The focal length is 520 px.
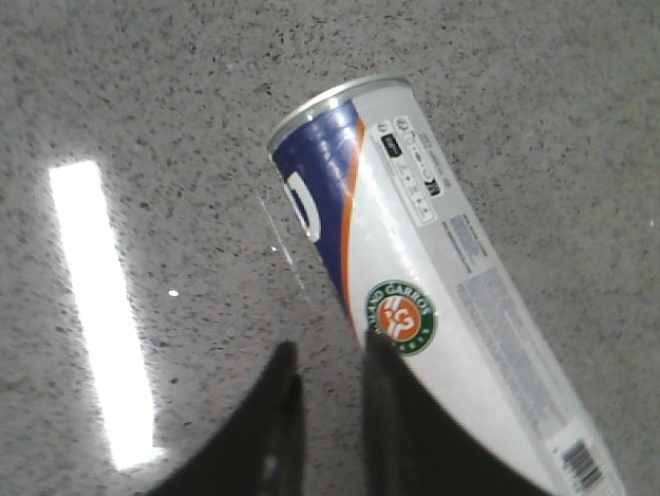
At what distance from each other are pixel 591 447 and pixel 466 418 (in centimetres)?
4.9

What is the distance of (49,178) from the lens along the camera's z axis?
9.82 inches

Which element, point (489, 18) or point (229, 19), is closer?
point (229, 19)

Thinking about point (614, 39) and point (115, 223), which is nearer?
point (115, 223)

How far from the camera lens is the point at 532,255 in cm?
29.7

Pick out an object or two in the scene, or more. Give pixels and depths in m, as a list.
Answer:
- can (412, 279): 0.194 m

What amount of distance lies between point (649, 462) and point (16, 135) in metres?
0.365

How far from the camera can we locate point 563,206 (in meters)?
0.308

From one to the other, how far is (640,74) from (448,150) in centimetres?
15.2

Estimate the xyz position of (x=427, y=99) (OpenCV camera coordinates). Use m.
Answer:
(0.057, -0.087, 0.304)

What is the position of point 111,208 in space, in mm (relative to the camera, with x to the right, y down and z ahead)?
(-106, -19, 252)

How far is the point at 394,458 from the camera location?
73mm

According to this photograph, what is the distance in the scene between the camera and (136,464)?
0.763 ft

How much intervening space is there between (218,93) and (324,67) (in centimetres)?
6.3

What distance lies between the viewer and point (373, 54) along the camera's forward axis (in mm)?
303

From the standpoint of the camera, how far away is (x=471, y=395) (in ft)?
0.642

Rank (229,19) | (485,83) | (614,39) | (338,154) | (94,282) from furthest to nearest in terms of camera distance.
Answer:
(614,39) > (485,83) > (229,19) > (94,282) > (338,154)

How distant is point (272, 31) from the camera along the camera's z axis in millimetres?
292
